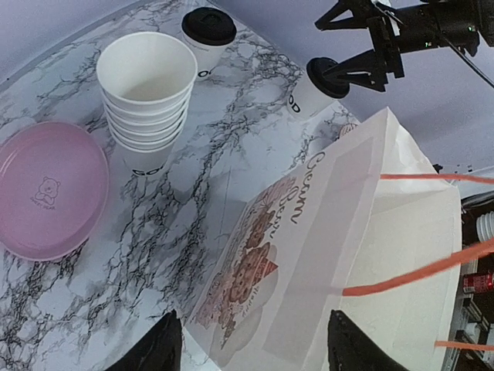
Question: Robot, how far forward along the approach axis is the pink plate seen at x=45, y=189 from your fingertips?
Answer: 19.8 centimetres

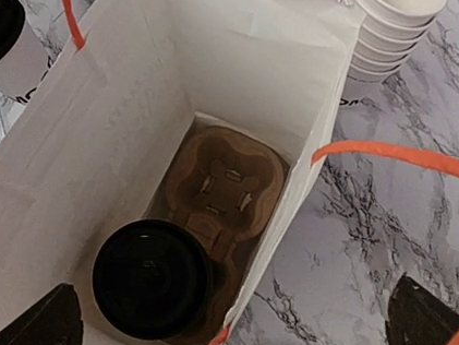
Question: Robot, how far forward along the approach axis is the held cup seen at x=15, y=68 from your fingertips?
Answer: 24.7 centimetres

